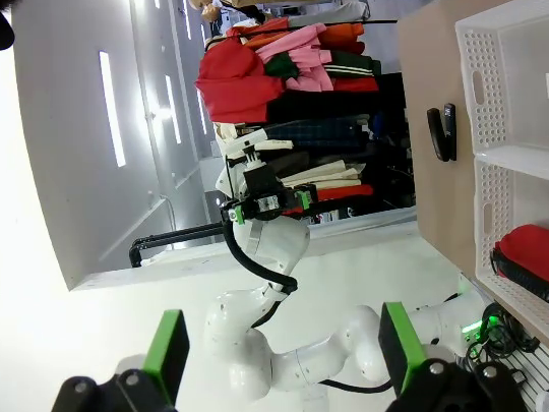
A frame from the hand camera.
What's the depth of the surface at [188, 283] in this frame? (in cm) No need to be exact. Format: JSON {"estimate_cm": 190}
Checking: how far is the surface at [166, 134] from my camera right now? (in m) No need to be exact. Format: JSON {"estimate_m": 4.14}
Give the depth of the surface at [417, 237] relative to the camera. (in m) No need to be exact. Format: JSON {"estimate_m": 2.01}
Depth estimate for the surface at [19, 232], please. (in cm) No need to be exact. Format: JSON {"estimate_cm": 183}
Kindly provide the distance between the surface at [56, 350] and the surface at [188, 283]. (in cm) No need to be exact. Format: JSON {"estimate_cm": 114}
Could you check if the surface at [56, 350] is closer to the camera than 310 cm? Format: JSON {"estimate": true}
